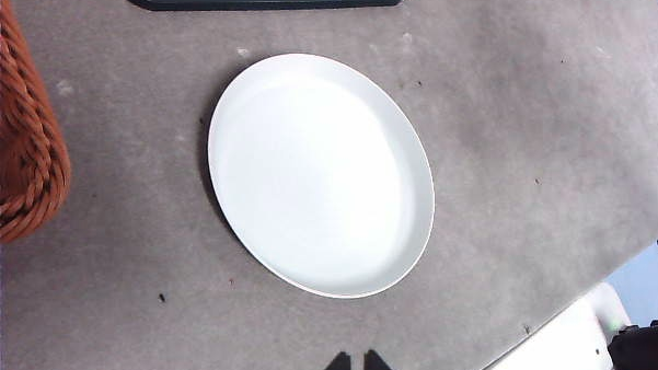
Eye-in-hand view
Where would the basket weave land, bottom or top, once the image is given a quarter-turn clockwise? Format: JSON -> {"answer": "top"}
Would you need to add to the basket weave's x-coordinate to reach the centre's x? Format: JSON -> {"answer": "yes"}
